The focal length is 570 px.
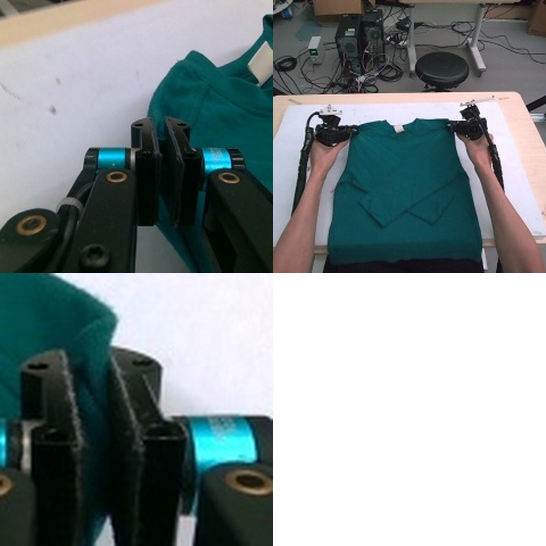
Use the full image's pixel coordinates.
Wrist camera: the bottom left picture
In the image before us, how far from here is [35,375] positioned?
0.349 feet

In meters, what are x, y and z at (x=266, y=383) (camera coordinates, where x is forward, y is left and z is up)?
(0.197, -0.042, 0.008)

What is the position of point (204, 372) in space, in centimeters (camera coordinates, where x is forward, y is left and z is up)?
(19.9, -2.2, 1.2)

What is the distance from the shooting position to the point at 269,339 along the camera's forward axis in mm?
206

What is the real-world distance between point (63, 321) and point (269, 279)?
0.299 ft

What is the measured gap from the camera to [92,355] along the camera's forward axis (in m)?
0.13

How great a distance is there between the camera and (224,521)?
0.07 metres

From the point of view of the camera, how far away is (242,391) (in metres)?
0.20

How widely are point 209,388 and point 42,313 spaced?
0.06m

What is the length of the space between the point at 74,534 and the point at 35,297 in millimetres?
98

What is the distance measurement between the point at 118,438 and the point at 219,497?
1.20 inches

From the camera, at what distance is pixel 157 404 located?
0.324 feet

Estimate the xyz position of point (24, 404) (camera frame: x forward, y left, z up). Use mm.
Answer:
(109, 22, 1)

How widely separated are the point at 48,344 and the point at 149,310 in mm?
58

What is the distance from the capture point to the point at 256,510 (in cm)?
7.4

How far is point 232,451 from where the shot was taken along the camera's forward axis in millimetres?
93

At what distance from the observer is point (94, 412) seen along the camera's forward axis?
119 millimetres
